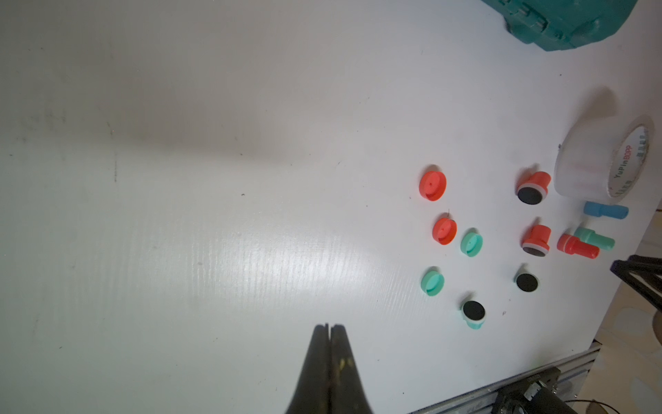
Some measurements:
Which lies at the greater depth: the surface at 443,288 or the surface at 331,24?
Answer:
The surface at 443,288
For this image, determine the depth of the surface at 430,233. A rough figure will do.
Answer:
Around 24 cm
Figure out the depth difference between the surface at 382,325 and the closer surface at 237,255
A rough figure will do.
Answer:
Around 8 cm
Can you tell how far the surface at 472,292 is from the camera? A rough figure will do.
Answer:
Around 30 cm
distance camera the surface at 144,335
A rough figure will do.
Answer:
Around 16 cm
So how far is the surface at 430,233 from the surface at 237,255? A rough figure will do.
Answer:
Around 19 cm
